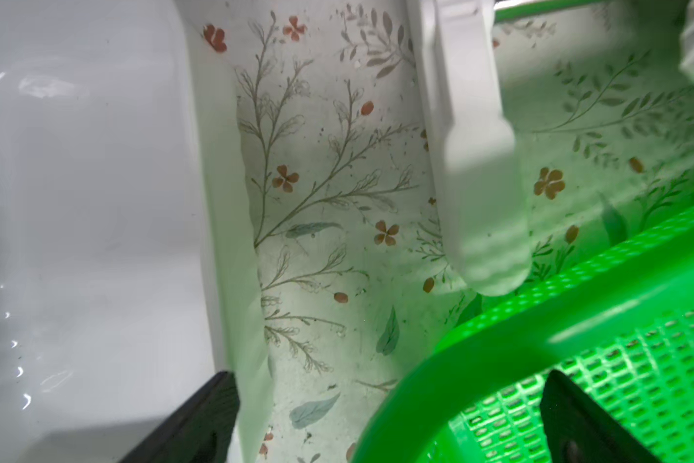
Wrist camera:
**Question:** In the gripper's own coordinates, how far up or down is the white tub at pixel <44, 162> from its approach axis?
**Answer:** Roughly 0.026 m up.

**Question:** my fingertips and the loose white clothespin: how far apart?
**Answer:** Roughly 0.095 m.

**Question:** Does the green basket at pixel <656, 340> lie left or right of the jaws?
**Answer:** It's right for the green basket.

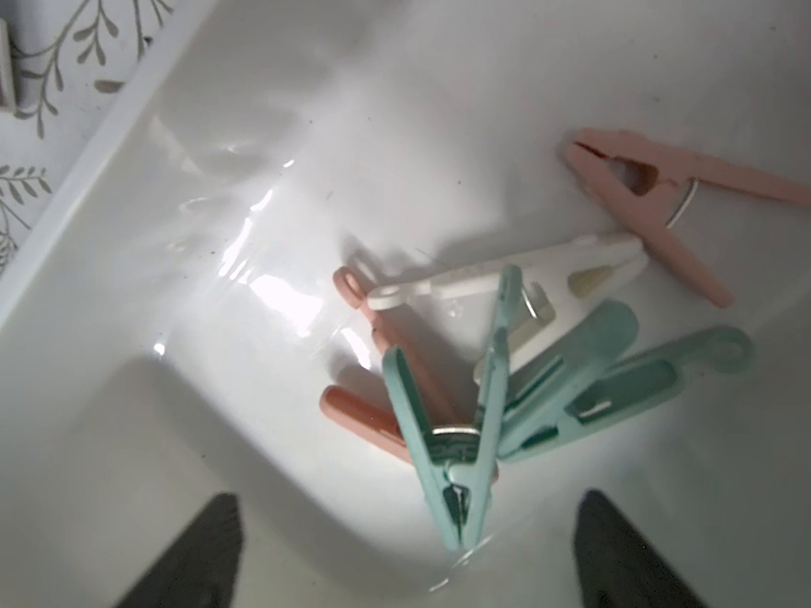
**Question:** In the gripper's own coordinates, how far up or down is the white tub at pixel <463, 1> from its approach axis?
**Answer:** Roughly 0.084 m up.

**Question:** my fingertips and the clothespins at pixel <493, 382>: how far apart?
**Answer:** Roughly 0.046 m.

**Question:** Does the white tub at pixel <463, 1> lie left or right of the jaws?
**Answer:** It's right for the white tub at pixel <463, 1>.

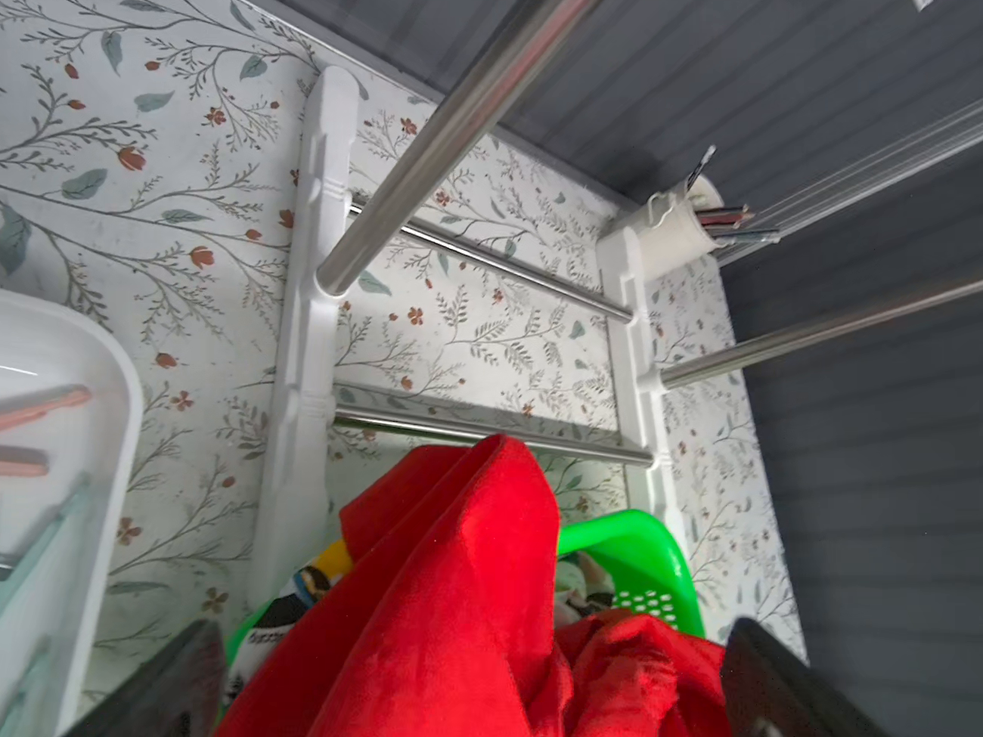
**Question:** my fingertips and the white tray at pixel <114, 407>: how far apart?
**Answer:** Roughly 0.257 m.

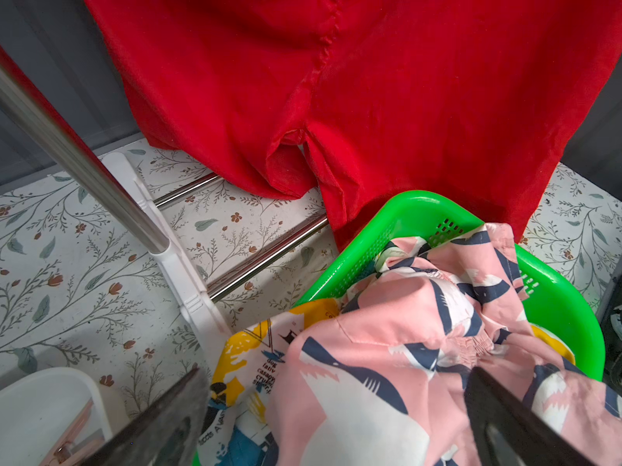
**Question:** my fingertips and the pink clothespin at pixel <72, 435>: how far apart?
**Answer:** Roughly 0.326 m.

